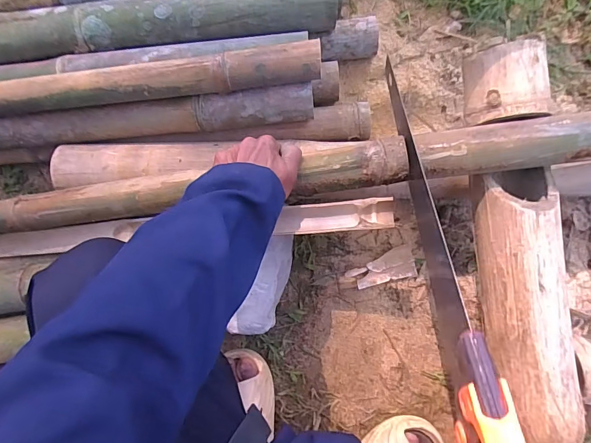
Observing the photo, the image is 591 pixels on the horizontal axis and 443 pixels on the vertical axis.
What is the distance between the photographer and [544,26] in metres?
0.641

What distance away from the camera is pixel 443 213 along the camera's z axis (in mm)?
628

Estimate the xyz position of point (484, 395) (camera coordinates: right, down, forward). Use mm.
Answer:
(149, 139, 325)

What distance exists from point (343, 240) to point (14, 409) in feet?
1.595

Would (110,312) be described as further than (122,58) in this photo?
No

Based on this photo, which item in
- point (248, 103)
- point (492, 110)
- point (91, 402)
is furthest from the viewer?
point (248, 103)

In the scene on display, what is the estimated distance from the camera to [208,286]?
1.068 feet

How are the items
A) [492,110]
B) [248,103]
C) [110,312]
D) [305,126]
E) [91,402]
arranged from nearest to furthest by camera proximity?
[91,402]
[110,312]
[492,110]
[248,103]
[305,126]

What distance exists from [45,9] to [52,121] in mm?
200

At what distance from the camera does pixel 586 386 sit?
0.509m

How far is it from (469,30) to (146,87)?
501 mm

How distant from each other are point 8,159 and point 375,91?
1.998 feet

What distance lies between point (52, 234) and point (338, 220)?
0.442m

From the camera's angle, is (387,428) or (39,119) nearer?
(39,119)

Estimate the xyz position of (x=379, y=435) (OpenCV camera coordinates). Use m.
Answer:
(0.122, 0.319, 0.592)

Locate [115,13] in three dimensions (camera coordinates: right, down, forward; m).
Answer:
(-0.253, -0.291, 0.511)

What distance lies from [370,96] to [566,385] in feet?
1.492

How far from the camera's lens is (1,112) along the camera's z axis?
19.70 inches

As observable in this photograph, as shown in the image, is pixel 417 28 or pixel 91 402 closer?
pixel 91 402

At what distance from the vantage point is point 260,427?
1.289ft

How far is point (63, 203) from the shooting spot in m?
0.499

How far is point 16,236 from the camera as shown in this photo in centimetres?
56.7

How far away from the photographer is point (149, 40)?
53.4 centimetres
